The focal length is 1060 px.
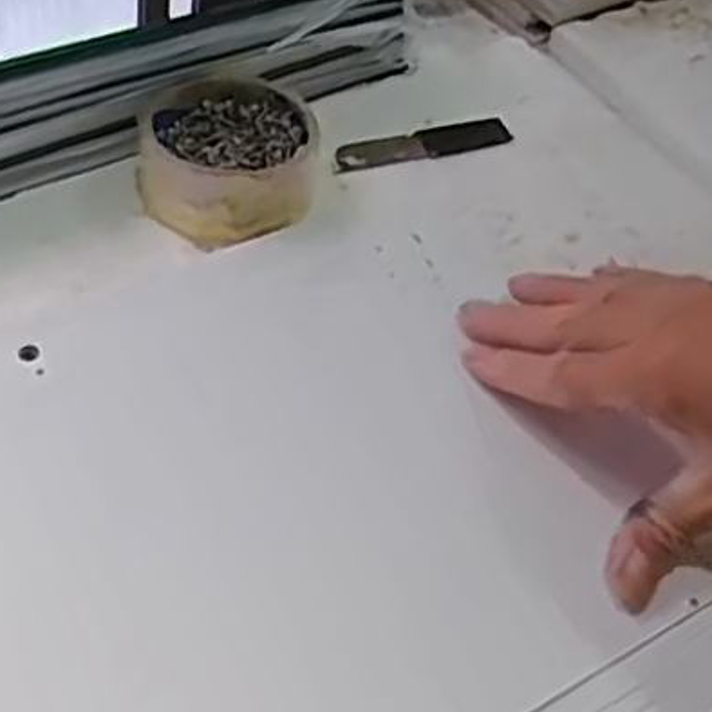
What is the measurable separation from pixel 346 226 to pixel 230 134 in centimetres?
7.4

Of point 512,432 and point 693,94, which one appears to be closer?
point 512,432

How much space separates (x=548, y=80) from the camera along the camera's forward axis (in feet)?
2.09

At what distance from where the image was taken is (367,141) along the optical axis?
552 mm

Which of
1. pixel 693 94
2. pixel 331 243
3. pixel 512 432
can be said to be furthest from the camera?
pixel 693 94

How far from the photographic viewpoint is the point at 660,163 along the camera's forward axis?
23.55 inches

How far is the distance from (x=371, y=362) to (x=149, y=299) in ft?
0.34

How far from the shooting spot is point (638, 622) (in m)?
0.39

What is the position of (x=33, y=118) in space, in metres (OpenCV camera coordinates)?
(-0.153, -0.113, 0.480)

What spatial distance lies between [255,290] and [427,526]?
0.13 meters

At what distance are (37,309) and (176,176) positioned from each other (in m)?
0.09

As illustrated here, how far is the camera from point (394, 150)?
55.1 centimetres

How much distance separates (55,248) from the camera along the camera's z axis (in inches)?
18.89

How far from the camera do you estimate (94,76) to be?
0.49 meters

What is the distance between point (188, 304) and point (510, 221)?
18.0cm

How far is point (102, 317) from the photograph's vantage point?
453mm

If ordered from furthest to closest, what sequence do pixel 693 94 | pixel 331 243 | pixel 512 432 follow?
pixel 693 94 → pixel 331 243 → pixel 512 432

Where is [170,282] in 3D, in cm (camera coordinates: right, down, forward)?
(-8.5, -3.4, 47.3)

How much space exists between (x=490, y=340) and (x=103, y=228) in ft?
0.62

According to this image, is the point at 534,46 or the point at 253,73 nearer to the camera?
the point at 253,73

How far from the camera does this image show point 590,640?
382 mm

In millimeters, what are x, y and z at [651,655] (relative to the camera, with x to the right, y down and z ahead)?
(100, 101, 386)
